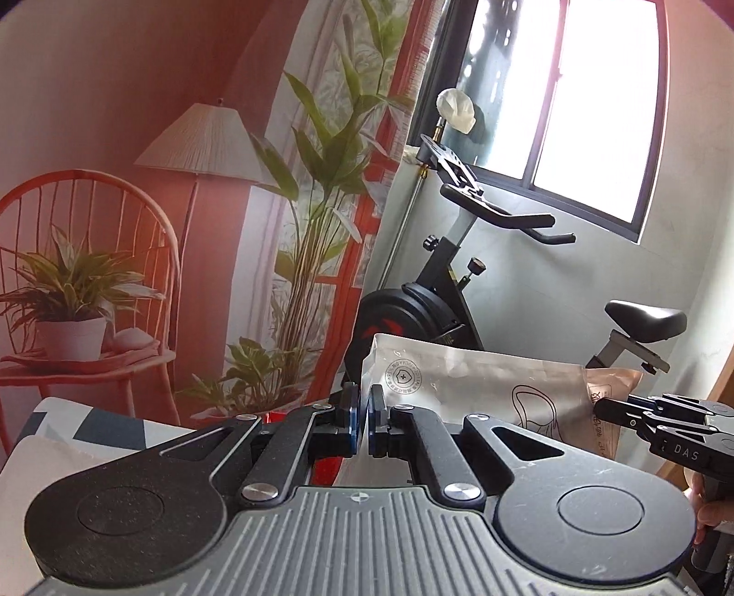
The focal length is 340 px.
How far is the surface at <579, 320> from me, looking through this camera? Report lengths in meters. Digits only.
0.987
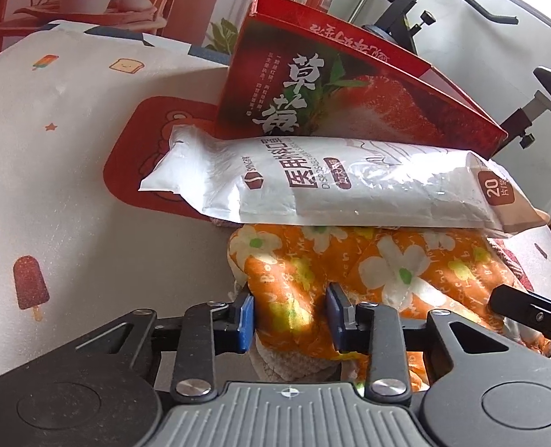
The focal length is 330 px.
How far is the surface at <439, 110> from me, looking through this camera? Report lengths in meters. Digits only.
0.284
